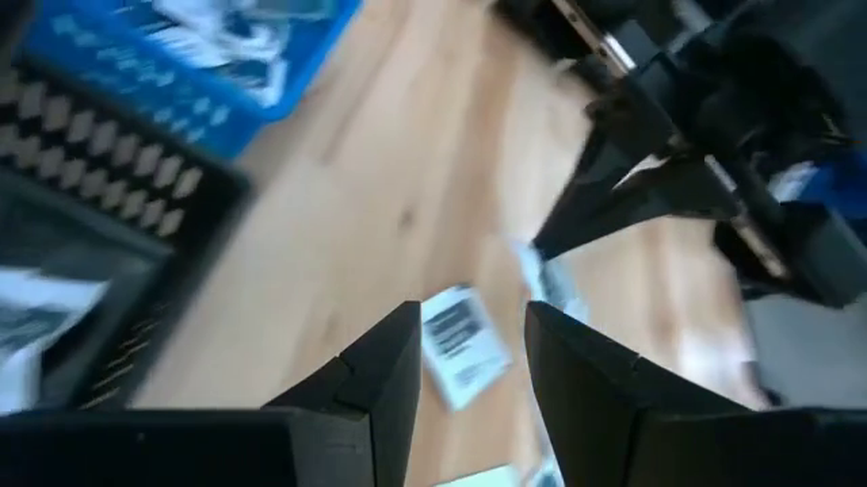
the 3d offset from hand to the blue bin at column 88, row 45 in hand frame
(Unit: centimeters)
13 centimeters to the left, 7 centimeters up and 7 centimeters forward to get there.
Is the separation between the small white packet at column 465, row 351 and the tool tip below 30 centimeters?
yes
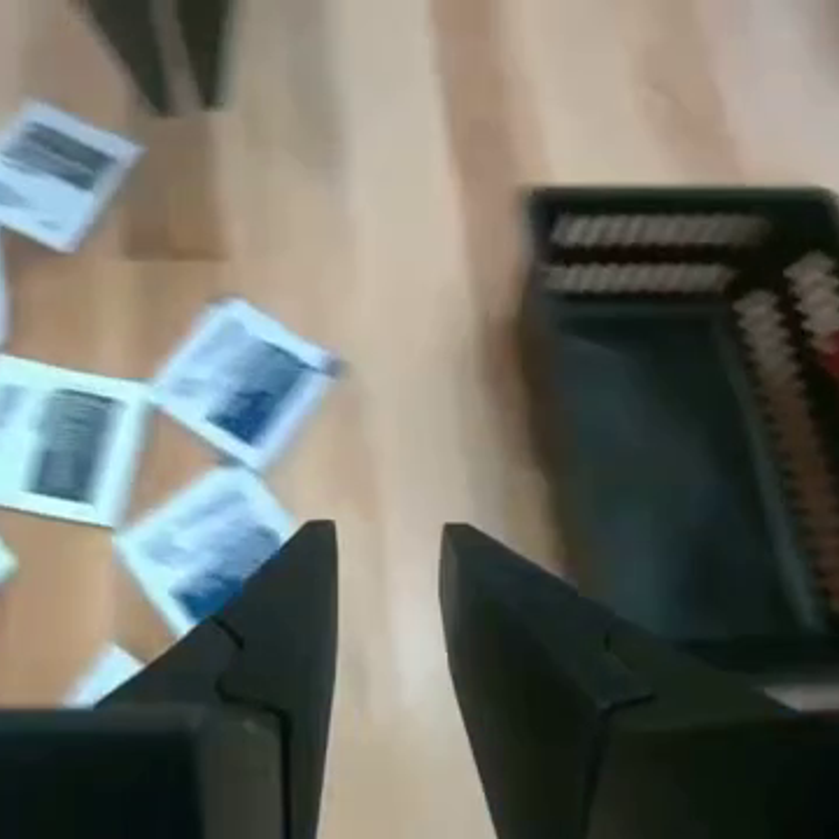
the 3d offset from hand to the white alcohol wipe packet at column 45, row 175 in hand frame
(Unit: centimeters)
12 centimeters to the left, 4 centimeters up and 21 centimeters forward to get there.
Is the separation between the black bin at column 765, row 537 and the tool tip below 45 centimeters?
yes
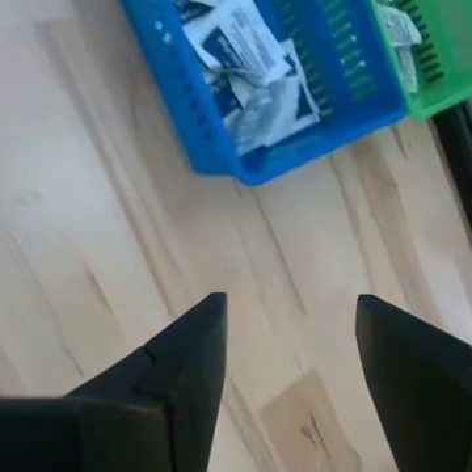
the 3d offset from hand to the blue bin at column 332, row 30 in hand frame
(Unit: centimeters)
3 centimeters to the right, 8 centimeters up and 16 centimeters forward to get there.
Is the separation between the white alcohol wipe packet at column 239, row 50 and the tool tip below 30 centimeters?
yes
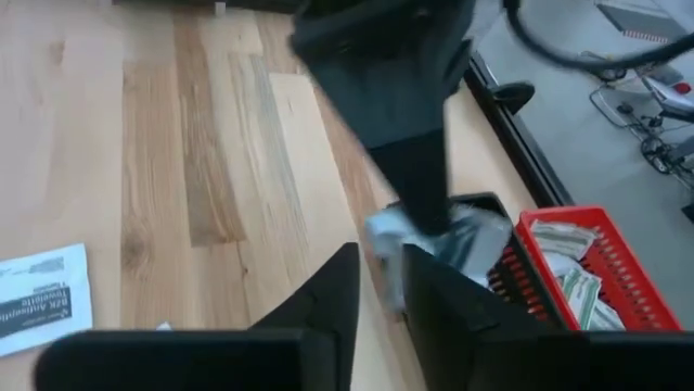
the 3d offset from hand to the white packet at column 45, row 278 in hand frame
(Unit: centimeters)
20 centimeters to the left, 7 centimeters down and 9 centimeters forward to get there.
